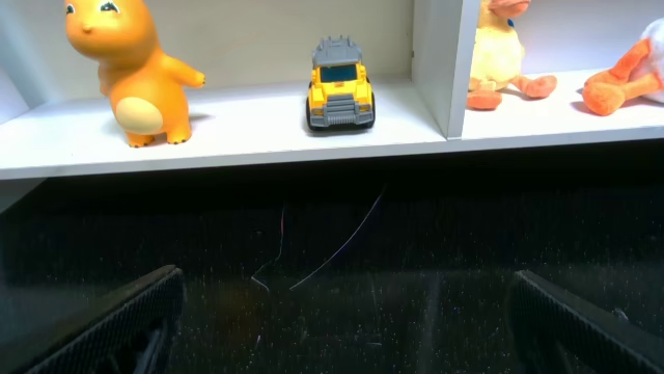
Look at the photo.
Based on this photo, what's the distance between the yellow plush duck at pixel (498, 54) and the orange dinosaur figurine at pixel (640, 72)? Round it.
About 11 cm.
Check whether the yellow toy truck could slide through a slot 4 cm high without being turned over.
No
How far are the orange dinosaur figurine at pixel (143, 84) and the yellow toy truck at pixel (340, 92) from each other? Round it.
Roughly 17 cm in a straight line.
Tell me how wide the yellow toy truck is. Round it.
5 cm
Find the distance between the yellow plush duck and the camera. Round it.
I'd say 32 cm.
